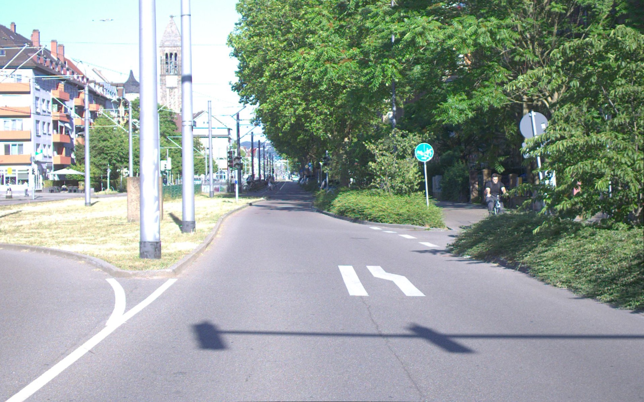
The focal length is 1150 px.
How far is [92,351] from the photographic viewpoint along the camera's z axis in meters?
10.3

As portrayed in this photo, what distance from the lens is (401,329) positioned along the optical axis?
12.3 m

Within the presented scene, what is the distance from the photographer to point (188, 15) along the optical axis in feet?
98.7

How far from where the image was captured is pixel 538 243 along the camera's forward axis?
19.8m

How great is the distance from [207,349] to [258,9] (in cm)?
6690

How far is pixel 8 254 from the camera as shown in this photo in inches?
926

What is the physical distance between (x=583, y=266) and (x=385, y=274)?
3.34 meters

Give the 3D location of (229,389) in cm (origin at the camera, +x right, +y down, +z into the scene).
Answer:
(-67, 143, 862)

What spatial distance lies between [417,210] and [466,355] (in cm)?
2611

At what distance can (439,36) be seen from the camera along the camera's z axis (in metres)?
36.4

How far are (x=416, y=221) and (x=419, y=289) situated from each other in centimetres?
2005

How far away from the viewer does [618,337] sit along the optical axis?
11.6 meters

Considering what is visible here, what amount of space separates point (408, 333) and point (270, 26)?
2438 inches

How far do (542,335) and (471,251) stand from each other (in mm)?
12195

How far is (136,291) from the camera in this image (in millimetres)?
15465

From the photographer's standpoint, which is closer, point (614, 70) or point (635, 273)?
point (635, 273)

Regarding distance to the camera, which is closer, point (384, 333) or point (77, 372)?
point (77, 372)

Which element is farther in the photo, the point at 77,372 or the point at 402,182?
the point at 402,182

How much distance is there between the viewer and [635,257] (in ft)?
48.5

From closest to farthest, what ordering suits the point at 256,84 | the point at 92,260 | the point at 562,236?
the point at 562,236 → the point at 92,260 → the point at 256,84

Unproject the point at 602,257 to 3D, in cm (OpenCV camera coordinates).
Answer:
(395, 83, 1604)

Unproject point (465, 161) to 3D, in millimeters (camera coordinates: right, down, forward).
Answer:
(8163, -1986, 64252)

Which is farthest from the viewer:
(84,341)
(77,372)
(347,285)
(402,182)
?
(402,182)
